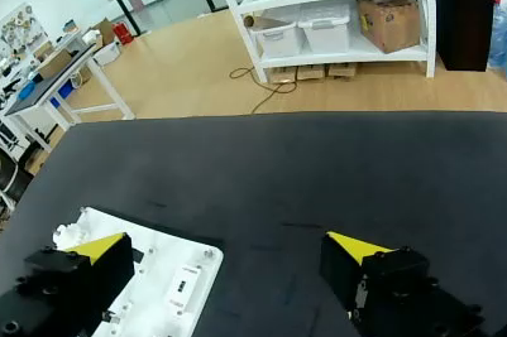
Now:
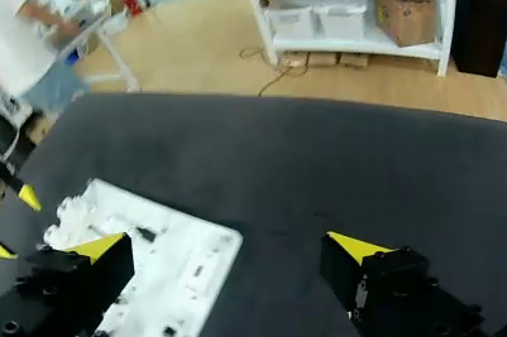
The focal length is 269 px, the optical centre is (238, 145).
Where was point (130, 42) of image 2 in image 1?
[122, 71]
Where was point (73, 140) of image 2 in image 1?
[67, 169]
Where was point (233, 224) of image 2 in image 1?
[215, 241]
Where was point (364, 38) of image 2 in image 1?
[350, 48]
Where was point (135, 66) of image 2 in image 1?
[129, 95]
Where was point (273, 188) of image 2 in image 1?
[253, 203]
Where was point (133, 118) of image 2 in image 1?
[122, 144]
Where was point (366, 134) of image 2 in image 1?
[343, 142]
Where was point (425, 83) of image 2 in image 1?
[414, 86]
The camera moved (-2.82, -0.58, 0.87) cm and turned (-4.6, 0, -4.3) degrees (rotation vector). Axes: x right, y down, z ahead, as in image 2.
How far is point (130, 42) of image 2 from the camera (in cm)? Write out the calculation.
Match in image 1: (122, 71)
Lens distortion: too large to triangulate
Depth: about 283.0 cm
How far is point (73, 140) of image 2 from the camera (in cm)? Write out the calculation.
Match in image 1: (67, 169)
Lens distortion: too large to triangulate
Depth: about 55.3 cm
